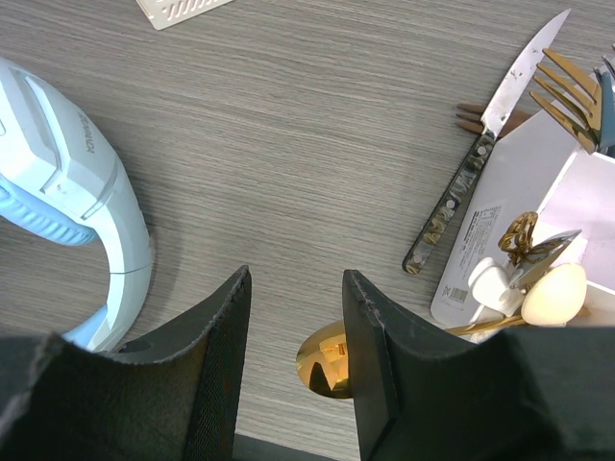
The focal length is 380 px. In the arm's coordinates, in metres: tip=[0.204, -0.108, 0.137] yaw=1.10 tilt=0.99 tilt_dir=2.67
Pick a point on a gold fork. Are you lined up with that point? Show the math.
Gold fork: at (583, 127)
Going straight down, the gripper lands at: (301, 278)
Error right in the picture ~ 0.114 m
Error up in the picture ~ 0.060 m
Picture right, in the arm's axes = (cos(yaw), sin(yaw)) = (cos(1.10), sin(1.10)) = (0.454, 0.891)
Picture up, in the arm's axes = (-sin(yaw), cos(yaw)) = (-0.891, 0.454)
Move = error right * picture right + error up * picture up = 0.114 * (0.454, 0.891) + 0.060 * (-0.891, 0.454) = (-0.002, 0.129) m
Target = tip + move = (0.204, -0.108) + (-0.002, 0.129) = (0.202, 0.021) m
Distance to move = sqrt((-0.002)**2 + 0.129**2) = 0.129 m
Lined up (within 0.02 m)? 0.129 >= 0.02, so no
